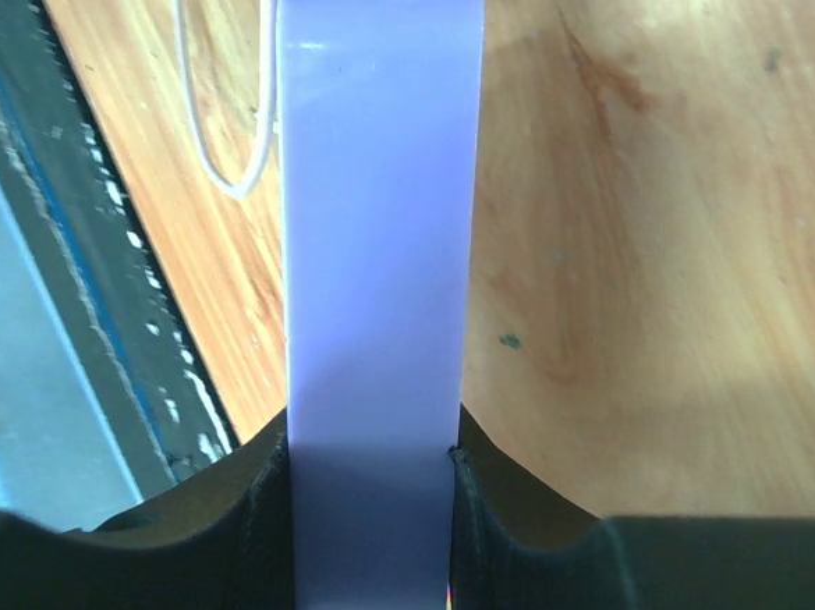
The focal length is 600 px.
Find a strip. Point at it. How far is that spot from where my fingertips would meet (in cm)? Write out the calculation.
Where the fingertips would meet: pixel (378, 409), depth ≈ 14.9 cm
Strip: pixel (381, 56), depth ≈ 8.5 cm
Ahead = object depth − fingertip depth = 8.5 − 14.9 = -6.4 cm
Right of the fingertips ≈ 0.3 cm
Down from the fingertips ≈ -5.8 cm
Distance = √(ahead² + right² + down²) = √((-6.4)² + 0.3² + (-5.8)²) = 8.6 cm
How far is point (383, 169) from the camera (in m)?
0.09
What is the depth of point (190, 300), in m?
0.26
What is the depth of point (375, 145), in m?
0.09
